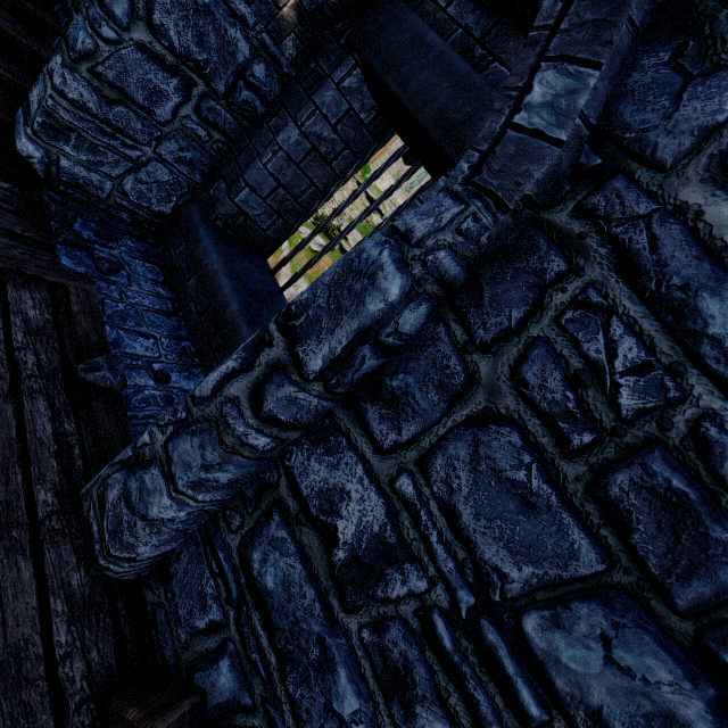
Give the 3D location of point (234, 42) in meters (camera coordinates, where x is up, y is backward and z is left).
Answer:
(2.63, -2.98, 1.06)

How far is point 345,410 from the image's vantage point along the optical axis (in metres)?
1.53

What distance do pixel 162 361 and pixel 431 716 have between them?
3033 mm

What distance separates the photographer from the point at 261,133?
3.50 metres

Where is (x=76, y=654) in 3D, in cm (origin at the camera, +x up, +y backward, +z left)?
(-134, -168, 132)

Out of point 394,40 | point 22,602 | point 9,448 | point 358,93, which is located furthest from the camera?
point 358,93

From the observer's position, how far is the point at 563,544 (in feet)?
3.65

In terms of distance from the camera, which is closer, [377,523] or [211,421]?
[377,523]

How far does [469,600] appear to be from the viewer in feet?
3.99

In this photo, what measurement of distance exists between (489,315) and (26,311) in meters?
2.92

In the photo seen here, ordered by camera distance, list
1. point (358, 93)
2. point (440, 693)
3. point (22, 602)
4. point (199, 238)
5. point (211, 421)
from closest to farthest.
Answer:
point (440, 693) < point (211, 421) < point (22, 602) < point (358, 93) < point (199, 238)

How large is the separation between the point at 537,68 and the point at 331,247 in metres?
2.38

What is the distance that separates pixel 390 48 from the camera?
9.14ft

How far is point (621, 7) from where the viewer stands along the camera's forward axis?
3.69ft

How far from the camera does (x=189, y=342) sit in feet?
11.7

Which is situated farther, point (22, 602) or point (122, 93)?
point (122, 93)

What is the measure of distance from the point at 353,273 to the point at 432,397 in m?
0.54

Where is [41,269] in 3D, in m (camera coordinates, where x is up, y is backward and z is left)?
(0.69, -2.65, 2.35)

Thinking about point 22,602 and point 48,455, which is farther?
point 48,455

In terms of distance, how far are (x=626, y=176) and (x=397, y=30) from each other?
261 centimetres

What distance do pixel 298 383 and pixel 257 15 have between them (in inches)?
130

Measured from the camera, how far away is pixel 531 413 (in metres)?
1.20

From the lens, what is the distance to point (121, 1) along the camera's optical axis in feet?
8.33
